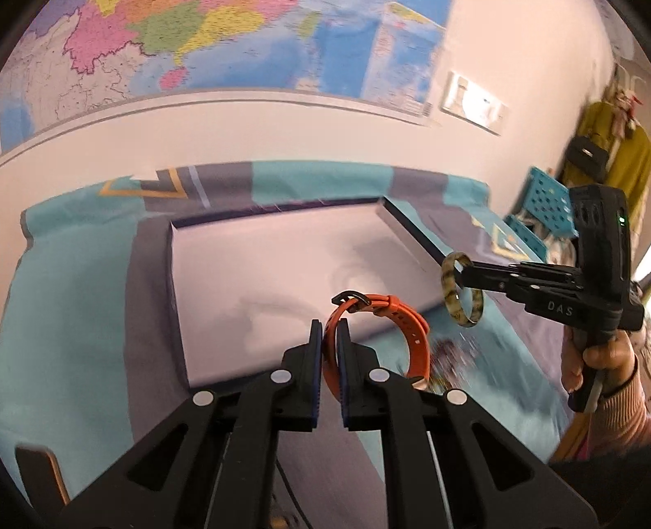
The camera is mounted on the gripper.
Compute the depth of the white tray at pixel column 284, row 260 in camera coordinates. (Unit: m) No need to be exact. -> 0.27 m
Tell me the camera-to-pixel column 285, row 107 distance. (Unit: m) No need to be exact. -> 0.30 m
